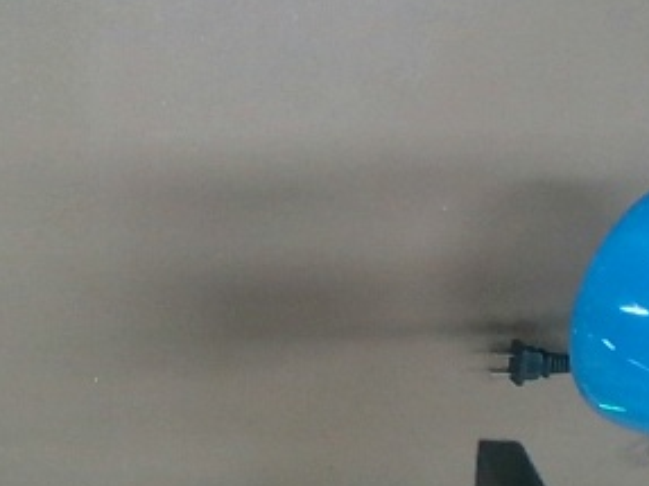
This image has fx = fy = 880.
(1) If I'm looking through this camera, how far away is the spot at (349,245)? Answer in a sentence.
Solution: Measured from the camera, the spot at (349,245) is 22.4 in away.
(2) quick q: the spot at (570,469) farther from cam than the spot at (170,37)?
Solution: Yes
(3) Roughly how far is the spot at (191,398) from the spot at (570,469) in the actual scene? Answer in a sentence.
Solution: The 3D distance between the spot at (191,398) and the spot at (570,469) comes to 10.2 in.
(4) Taking 40 in as the threshold, is the spot at (254,256) beyond it from the camera?
Solution: No
(5) Compute the depth of the spot at (473,290) in camera coordinates. Answer in a sentence.
Solution: The scene depth at the spot at (473,290) is 22.8 in.
(6) What depth would a depth sensor at the camera report for the spot at (19,206)? Answer in a sentence.
Solution: The spot at (19,206) lies at roughly 21.9 in from the camera.
(7) Let me know the depth of the spot at (191,398). Answer in a sentence.
Solution: Relative to the camera, the spot at (191,398) sits at a depth of 23.4 in.
